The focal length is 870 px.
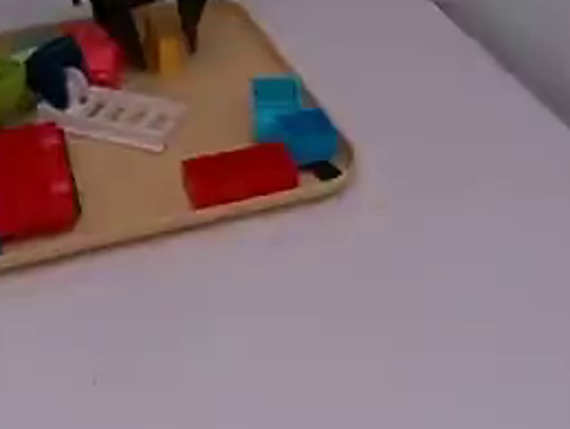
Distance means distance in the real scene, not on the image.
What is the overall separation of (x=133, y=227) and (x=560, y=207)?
0.840ft

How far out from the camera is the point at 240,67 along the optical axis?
64.6 centimetres

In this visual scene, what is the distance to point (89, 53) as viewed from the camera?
60.9cm

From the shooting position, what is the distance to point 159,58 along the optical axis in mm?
630

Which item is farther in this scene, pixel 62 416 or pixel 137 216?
pixel 137 216

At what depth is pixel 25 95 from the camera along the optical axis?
0.564m

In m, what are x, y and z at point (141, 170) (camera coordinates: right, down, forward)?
(-0.092, -0.028, 0.548)

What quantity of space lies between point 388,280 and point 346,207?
0.213ft

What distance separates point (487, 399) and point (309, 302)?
0.104 metres

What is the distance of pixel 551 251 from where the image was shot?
50.9 centimetres

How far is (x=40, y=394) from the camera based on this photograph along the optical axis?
0.416 metres

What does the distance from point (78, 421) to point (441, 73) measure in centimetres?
38.2

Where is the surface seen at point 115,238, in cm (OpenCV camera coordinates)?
(-9.9, 1.4, 49.4)

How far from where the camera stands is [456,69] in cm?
65.7

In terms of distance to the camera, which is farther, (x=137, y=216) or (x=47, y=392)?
(x=137, y=216)

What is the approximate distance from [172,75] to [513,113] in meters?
0.242

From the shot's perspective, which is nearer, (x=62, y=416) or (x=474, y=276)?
(x=62, y=416)

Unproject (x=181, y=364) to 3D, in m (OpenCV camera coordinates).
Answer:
(-0.053, 0.076, 0.435)

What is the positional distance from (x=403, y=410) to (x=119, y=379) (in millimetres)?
139

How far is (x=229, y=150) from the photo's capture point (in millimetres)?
530

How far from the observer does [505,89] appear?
63.8 cm
